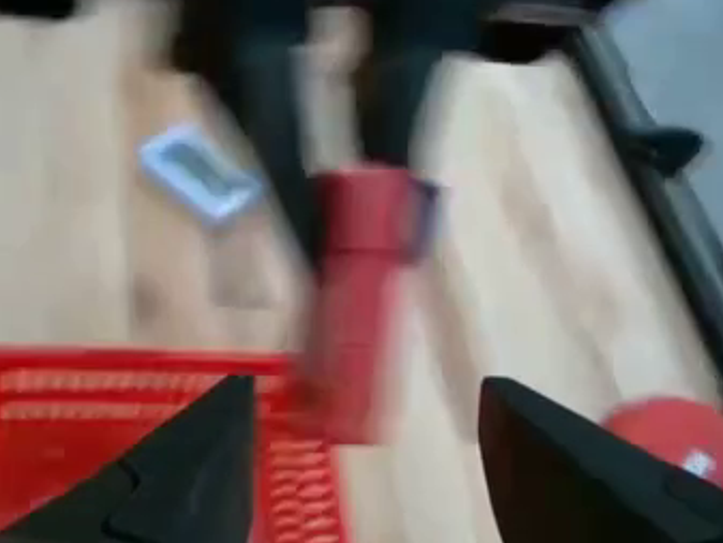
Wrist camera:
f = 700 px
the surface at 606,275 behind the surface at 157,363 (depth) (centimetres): 23.3
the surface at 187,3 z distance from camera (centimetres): 16.5
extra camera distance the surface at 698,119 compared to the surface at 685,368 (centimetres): 212.7
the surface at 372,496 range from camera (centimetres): 35.9
